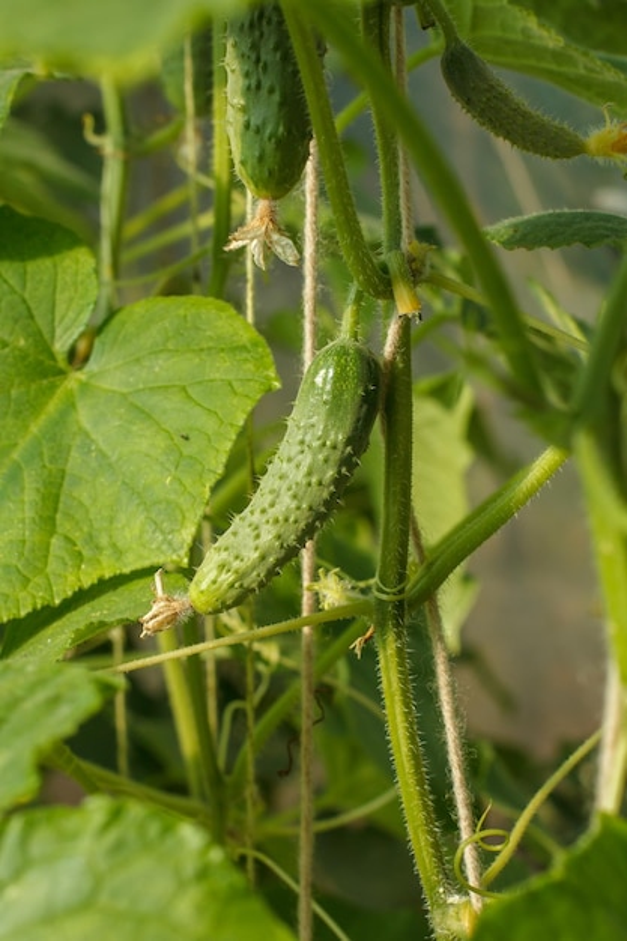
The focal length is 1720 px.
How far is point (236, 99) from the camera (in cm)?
51.2
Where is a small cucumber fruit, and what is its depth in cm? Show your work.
Location: (295, 477)
Edges: (214, 612), (370, 354)
Size in pixels = √((370 - 214)² + (612 - 354)²) = 301 px
Physical size ≈ 8.5 cm
Depth = focal length × physical size / size in pixels = 1720 × 8.5 / 301 = 48.6 cm
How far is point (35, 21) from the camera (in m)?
0.34
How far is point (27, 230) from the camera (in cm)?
62.7
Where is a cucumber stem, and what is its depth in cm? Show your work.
Location: (397, 623)
Edges: (393, 325), (433, 920)
Size in pixels = √((433 - 393)² + (920 - 325)²) = 596 px
Physical size ≈ 17.1 cm
Depth = focal length × physical size / size in pixels = 1720 × 17.1 / 596 = 49.3 cm
